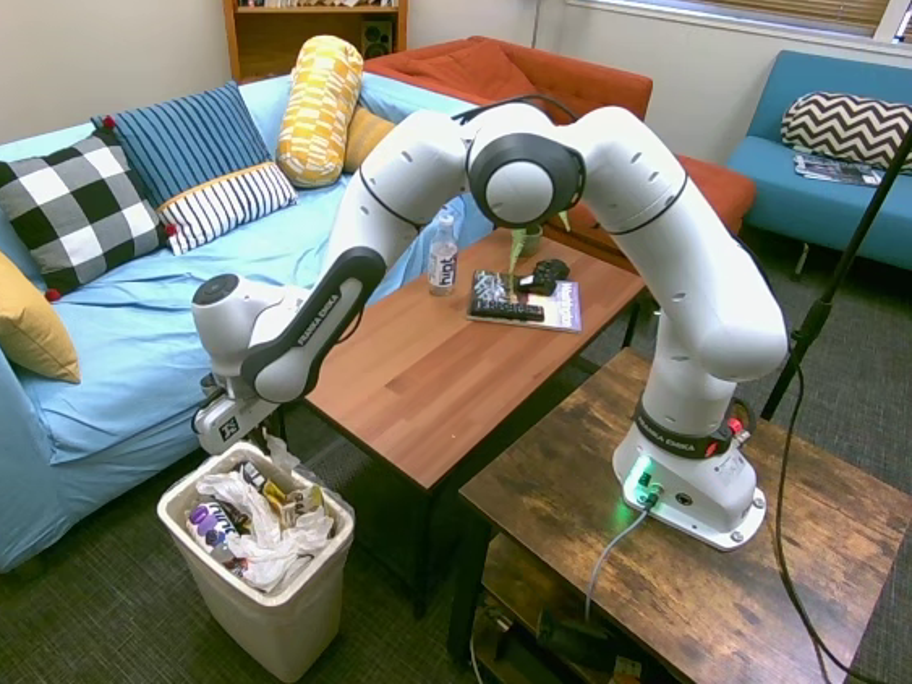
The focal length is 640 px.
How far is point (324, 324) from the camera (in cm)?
79.3
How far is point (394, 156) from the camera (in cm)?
74.7
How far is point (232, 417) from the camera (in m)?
0.963
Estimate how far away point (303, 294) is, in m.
0.908
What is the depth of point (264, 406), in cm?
100.8
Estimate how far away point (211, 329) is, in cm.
87.2
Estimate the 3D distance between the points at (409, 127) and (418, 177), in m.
0.060
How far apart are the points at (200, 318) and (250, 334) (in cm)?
7.2
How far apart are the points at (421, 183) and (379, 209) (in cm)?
5.9
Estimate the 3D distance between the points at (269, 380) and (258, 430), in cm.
24.3
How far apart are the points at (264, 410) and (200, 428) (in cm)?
11.0
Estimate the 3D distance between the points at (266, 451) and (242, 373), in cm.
19.9
